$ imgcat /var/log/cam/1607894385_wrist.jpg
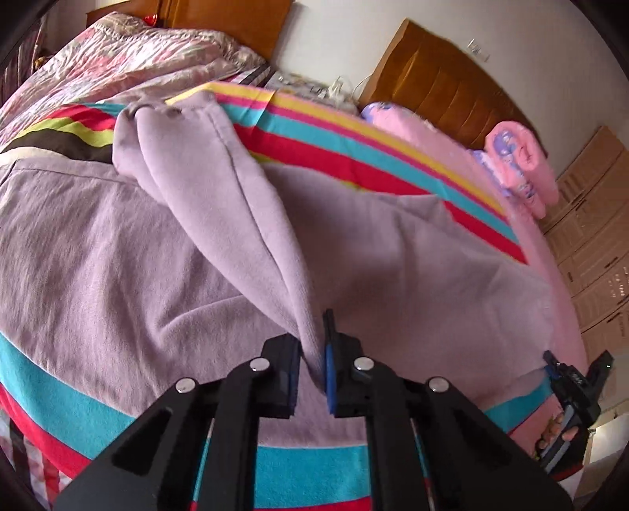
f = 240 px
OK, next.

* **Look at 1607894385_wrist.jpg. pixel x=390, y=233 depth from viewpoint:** 22.6 centimetres
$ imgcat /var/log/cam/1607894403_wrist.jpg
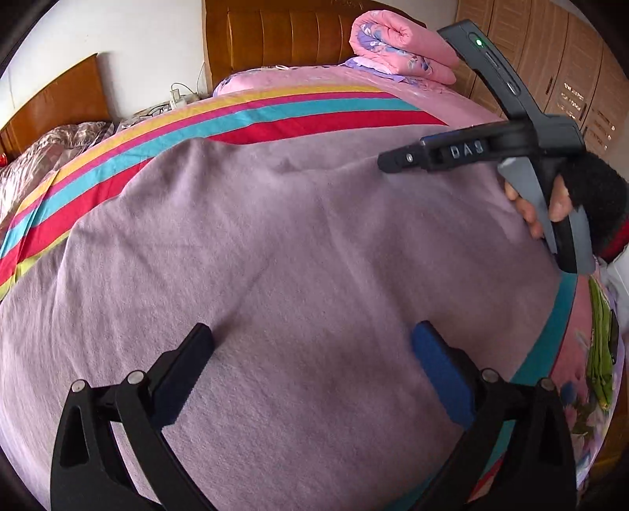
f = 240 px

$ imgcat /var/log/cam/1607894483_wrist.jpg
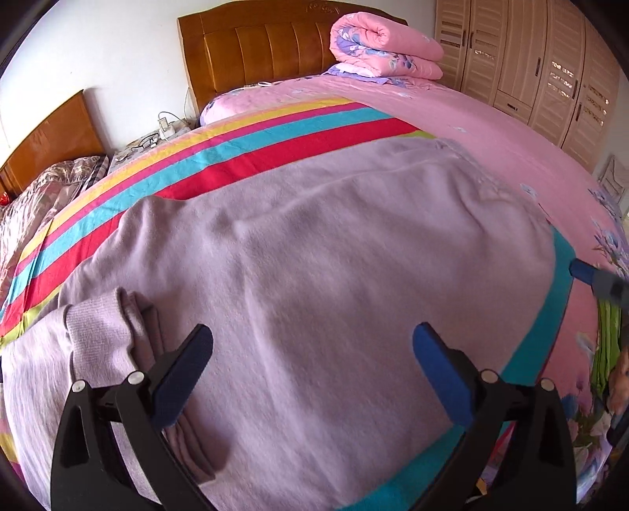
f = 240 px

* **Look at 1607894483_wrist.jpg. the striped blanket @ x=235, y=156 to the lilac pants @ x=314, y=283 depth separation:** 13.1 centimetres
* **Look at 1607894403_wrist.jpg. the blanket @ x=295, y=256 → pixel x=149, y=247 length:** 9.5 centimetres
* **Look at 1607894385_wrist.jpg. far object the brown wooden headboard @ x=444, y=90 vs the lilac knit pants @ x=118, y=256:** The brown wooden headboard
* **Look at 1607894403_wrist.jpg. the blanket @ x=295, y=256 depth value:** 13.3 centimetres
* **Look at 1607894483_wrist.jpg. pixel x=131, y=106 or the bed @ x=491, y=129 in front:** The bed @ x=491, y=129
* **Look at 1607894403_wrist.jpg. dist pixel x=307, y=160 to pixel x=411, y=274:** 12.1 centimetres
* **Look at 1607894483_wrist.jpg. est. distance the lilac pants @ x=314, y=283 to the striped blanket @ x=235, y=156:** 21.8 centimetres
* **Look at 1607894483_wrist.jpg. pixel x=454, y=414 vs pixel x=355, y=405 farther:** Pixel x=355, y=405
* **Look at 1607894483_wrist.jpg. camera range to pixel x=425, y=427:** 9.6 centimetres
